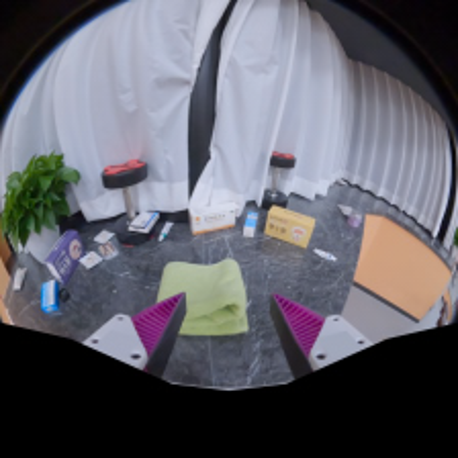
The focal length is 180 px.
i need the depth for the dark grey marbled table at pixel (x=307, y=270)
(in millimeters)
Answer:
518 mm
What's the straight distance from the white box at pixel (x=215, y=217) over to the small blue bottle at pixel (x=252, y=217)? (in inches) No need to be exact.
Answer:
6 in
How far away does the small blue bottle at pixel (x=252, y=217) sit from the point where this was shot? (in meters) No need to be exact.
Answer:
0.68 m
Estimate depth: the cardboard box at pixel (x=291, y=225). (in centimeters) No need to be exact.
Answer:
60 cm
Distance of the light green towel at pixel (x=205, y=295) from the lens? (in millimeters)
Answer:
368 mm
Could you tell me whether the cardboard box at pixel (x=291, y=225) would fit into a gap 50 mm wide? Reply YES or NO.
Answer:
NO
